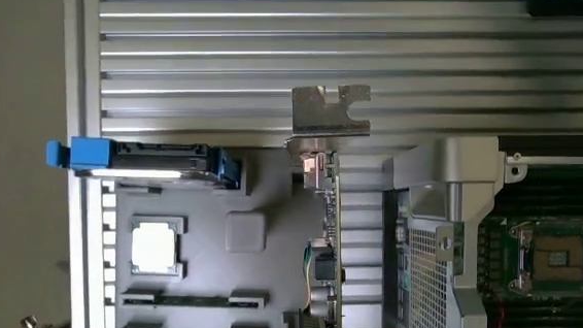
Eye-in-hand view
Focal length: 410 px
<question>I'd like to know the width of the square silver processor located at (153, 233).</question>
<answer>4.6 cm</answer>
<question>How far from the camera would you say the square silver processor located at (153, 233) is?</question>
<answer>41.2 cm</answer>
